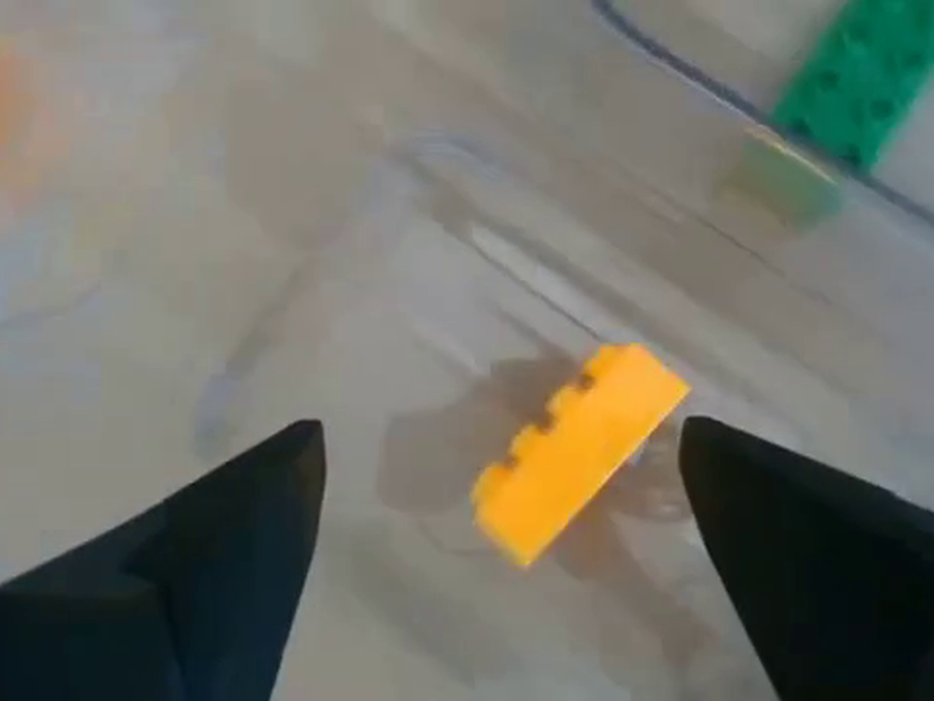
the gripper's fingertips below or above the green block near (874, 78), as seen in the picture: below
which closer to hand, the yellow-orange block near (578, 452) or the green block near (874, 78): the yellow-orange block
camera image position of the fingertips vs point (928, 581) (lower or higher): higher
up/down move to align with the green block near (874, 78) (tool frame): 2.6 inches up
